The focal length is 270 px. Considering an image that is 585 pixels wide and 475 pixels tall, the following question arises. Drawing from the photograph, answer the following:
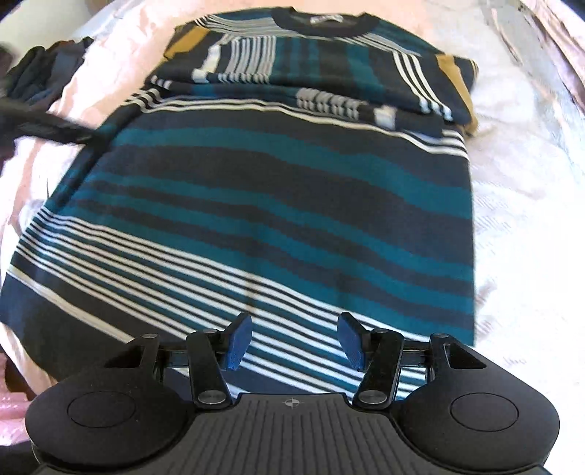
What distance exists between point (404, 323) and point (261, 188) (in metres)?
0.154

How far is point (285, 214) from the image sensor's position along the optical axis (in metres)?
0.213

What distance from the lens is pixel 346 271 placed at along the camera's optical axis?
0.197 metres

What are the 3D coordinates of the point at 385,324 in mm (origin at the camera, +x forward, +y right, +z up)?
(183, 72, -50)

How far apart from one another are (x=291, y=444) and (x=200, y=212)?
0.655 feet

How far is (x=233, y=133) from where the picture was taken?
240 millimetres

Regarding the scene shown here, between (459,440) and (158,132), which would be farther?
(158,132)

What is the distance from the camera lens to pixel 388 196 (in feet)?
0.701

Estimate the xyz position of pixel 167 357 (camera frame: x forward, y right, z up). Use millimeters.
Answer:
(81, -39, -34)

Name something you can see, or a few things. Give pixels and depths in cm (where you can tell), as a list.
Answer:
- dark clothes (40, 77)
- sweater (278, 190): 21.9 cm
- white cover (530, 190)

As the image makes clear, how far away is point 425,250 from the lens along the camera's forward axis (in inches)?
7.98

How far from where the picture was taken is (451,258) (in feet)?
0.652

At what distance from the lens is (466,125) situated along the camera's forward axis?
0.794 ft

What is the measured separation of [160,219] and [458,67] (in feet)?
1.322

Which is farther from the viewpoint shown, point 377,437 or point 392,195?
point 392,195

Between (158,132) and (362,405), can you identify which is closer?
(362,405)

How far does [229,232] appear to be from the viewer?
208 mm

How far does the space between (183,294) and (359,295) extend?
128mm
